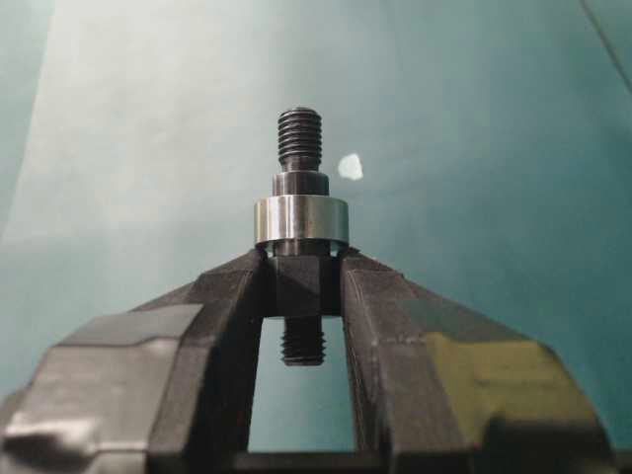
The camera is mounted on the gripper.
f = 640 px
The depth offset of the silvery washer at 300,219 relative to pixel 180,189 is -18cm.
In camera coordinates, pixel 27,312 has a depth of 31cm.
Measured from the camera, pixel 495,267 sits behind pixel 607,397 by 4cm.
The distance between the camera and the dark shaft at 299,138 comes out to 16cm.
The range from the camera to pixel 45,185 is 36cm.
